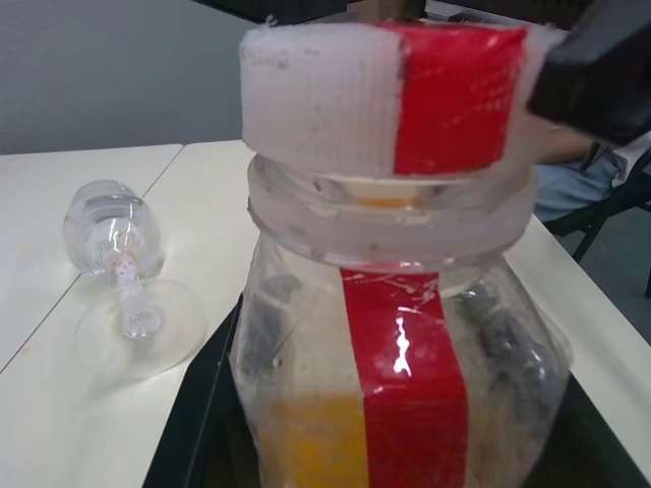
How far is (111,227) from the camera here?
30.4 centimetres

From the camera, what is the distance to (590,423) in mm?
61

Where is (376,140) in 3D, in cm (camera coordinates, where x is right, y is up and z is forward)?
(0.8, 1.6, 6.2)

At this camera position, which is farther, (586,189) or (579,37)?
(586,189)

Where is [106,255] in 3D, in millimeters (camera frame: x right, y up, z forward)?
(-169, -8, 307)

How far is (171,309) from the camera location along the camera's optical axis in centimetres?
29.0

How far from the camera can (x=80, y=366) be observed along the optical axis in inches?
10.11

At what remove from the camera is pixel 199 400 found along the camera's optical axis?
62mm

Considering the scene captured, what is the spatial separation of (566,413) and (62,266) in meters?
0.395

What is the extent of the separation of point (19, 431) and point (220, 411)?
23.9 cm

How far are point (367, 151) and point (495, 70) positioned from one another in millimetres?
22

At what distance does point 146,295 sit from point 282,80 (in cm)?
28.3

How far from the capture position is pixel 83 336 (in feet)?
0.909

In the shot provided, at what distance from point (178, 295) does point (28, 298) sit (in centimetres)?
12.7

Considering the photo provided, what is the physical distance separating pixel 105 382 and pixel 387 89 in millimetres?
261

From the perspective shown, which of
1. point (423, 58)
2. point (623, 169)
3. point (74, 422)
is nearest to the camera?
point (423, 58)

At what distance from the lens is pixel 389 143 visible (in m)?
0.061

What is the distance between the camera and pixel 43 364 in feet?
0.854

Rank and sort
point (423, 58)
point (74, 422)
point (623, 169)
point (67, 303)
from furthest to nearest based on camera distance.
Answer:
point (623, 169) > point (67, 303) > point (74, 422) > point (423, 58)

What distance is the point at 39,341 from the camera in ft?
0.909

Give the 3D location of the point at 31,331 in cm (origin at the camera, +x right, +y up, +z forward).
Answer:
(-21.2, -6.2, 28.5)

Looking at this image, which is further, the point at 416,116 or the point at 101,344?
the point at 101,344

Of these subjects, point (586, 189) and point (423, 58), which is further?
point (586, 189)
